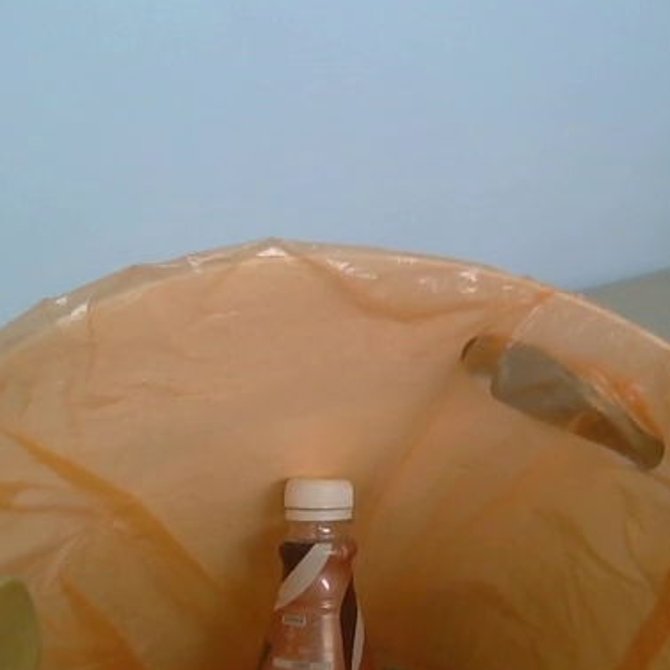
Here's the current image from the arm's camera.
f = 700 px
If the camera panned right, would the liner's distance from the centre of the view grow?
yes

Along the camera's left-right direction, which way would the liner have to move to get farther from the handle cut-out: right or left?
left

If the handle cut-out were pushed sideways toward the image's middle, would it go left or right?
left

